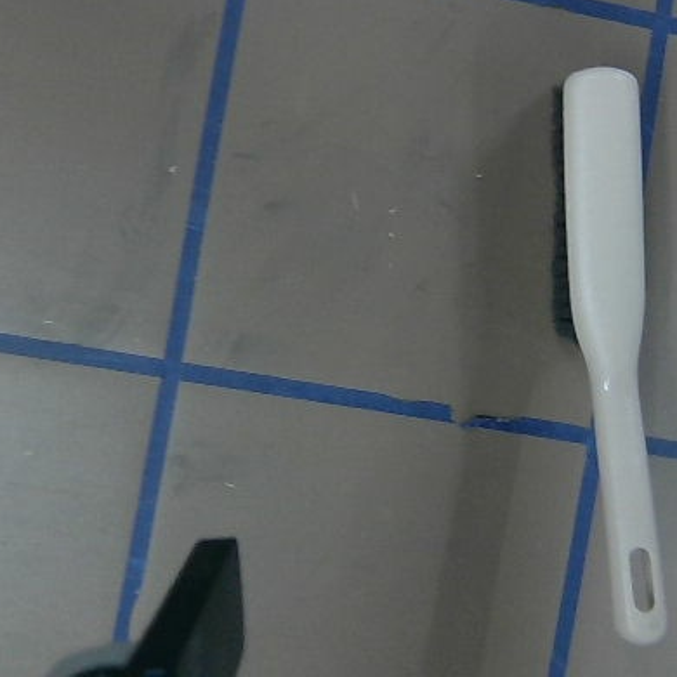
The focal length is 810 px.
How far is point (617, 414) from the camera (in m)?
0.39
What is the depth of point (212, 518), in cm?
43.3
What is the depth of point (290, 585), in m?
0.44
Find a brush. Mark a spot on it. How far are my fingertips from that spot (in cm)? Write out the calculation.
Where the fingertips would meet: at (480, 553), depth: about 16.0 cm
Brush: at (599, 212), depth: about 41.1 cm
Forward = object depth - fingertip depth = 41.1 - 16.0 = 25.1 cm
Right of the fingertips: about 8.0 cm
Down from the fingertips: about -8.4 cm
Total distance = sqrt(forward^2 + right^2 + down^2) = sqrt(25.1^2 + 8.0^2 + (-8.4)^2) = 27.7 cm
